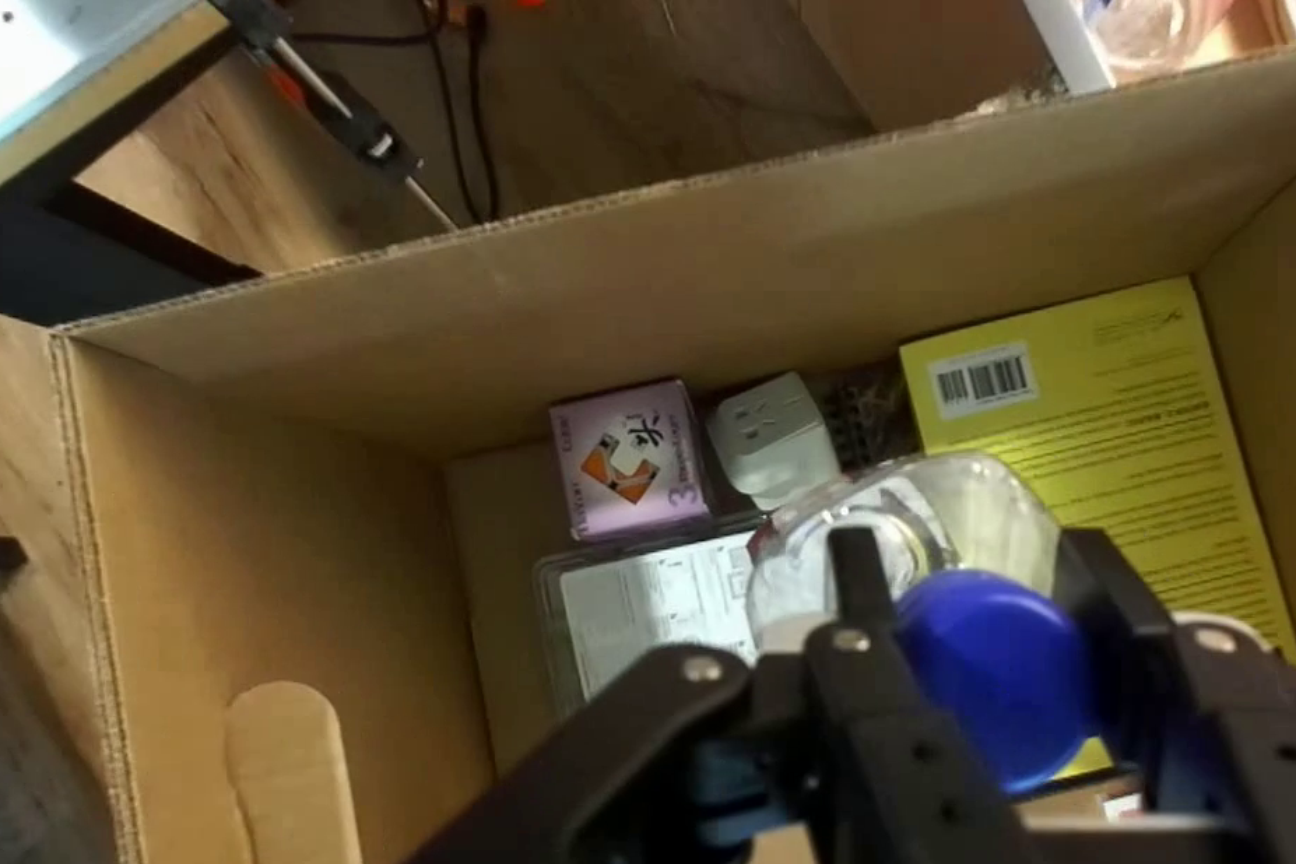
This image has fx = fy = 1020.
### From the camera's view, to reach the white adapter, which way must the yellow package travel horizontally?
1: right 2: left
2

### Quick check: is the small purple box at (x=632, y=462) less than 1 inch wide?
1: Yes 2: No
2

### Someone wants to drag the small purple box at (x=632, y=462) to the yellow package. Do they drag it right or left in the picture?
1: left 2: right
2

